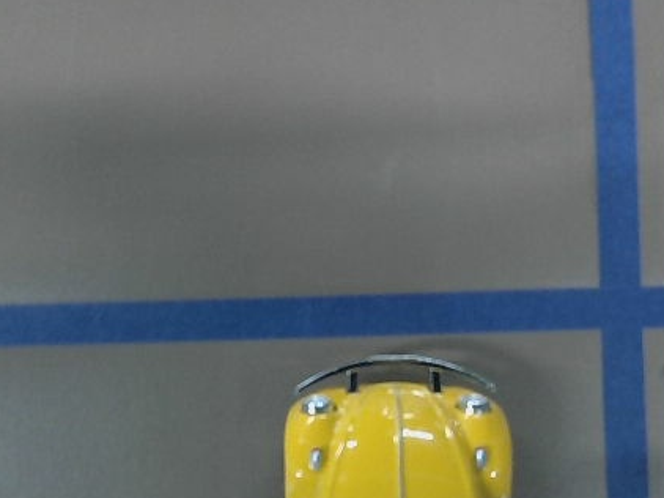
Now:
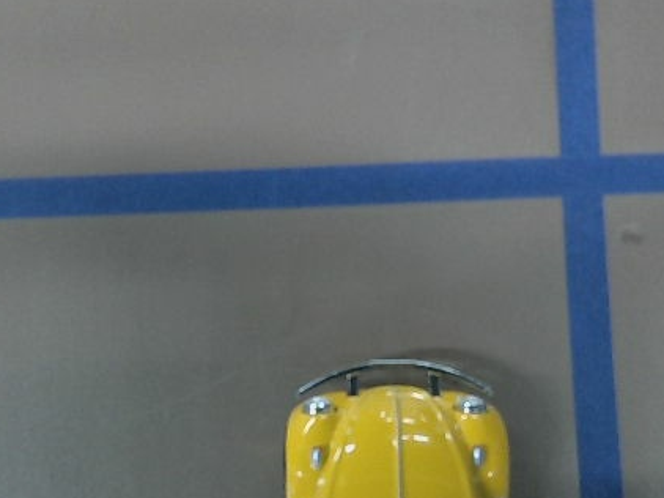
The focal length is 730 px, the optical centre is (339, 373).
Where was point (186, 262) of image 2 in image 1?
[216, 392]
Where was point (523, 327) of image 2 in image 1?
[559, 463]
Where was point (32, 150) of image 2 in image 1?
[55, 272]
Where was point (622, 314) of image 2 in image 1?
[659, 452]
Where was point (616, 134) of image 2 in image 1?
[657, 269]
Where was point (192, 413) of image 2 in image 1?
out of view
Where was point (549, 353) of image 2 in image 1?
[585, 491]
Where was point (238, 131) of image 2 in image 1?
[269, 256]
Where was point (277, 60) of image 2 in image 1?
[310, 182]
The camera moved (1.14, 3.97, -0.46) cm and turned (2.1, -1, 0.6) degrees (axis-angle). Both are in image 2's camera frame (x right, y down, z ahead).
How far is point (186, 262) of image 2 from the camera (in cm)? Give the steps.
Match in image 1: (216, 392)
Lens distortion: small
With the camera's turn undone = (216, 392) rotated by (-2.1, 1, -0.6) degrees = (229, 420)
Parallax in y = 420 − 262 = 158 px
Pixels from centre = 420 − 373 = 47 px
Depth = (focal length × move down − pixels from centre × move ahead) ÷ parallax = (730 × 3.97 − 47 × (-0.46)) ÷ 158 = (2898.1 − (-21.62)) ÷ 158 = 2919.72 ÷ 158 = 18.5 cm
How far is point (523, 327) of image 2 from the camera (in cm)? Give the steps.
Match in image 1: (559, 463)
Lens distortion: small
With the camera's turn undone = (559, 463) rotated by (-2.1, 1, -0.6) degrees = (575, 488)
Parallax in y = 488 − 327 = 161 px
Pixels from centre = 488 − 373 = 115 px
Depth = (focal length × move down − pixels from centre × move ahead) ÷ parallax = (730 × 3.97 − 115 × (-0.46)) ÷ 161 = (2898.1 − (-52.9)) ÷ 161 = 2951 ÷ 161 = 18.3 cm
